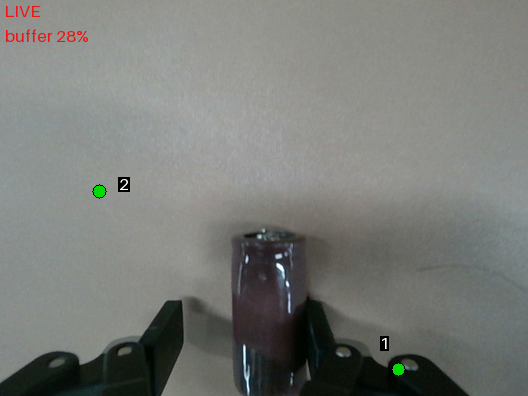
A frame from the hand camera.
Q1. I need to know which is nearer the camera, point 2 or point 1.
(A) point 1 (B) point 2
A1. (A)

